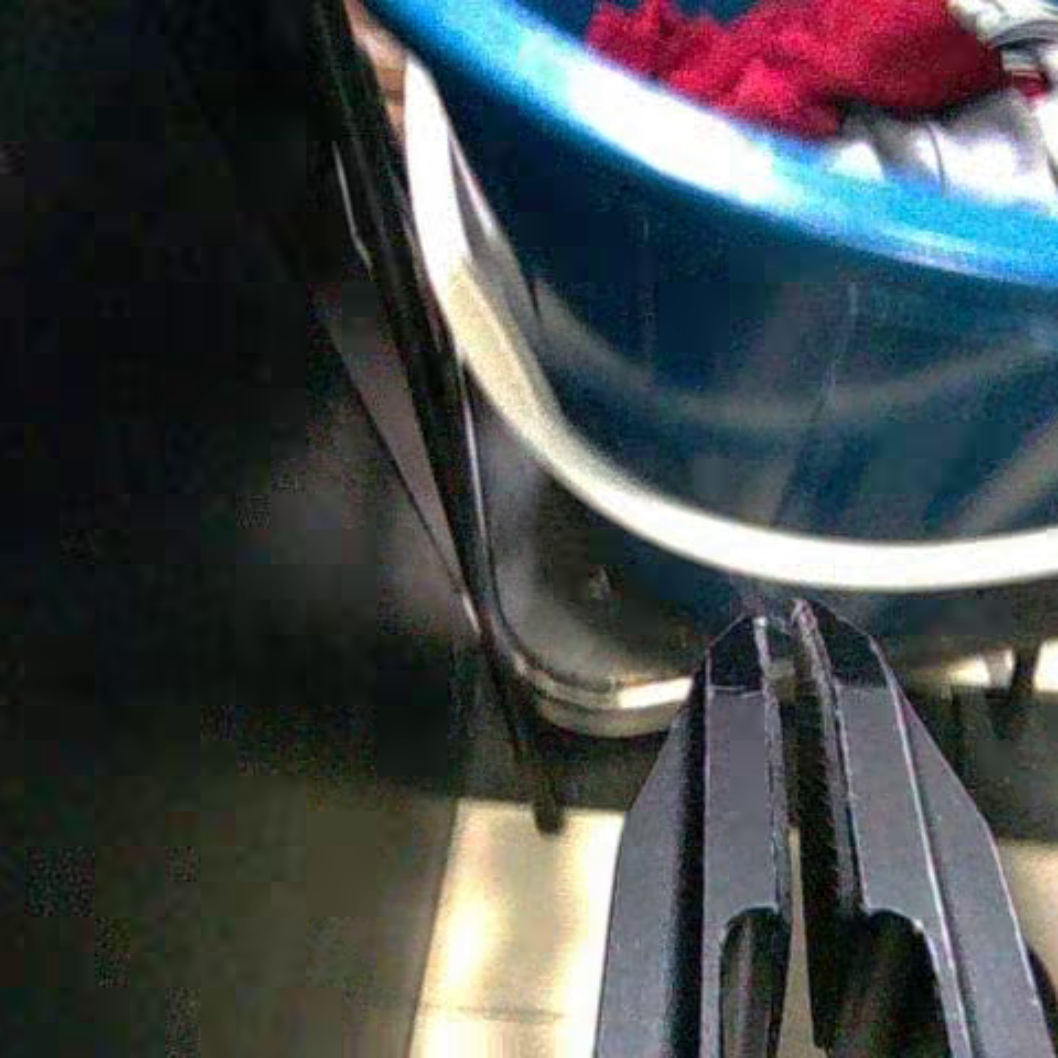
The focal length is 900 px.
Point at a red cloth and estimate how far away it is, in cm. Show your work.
Position in the image: (783, 67)
Opposite edges: (633, 69), (1001, 69)
Size in the image = 1001 - 633 = 368 px
True size ≈ 13.8 cm
Distance from the camera = focal length · true size / size in the image = 900 · 13.8 / 368 = 33.8 cm
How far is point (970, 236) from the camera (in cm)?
13.7
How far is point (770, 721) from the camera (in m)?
0.09
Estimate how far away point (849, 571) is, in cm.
27.2
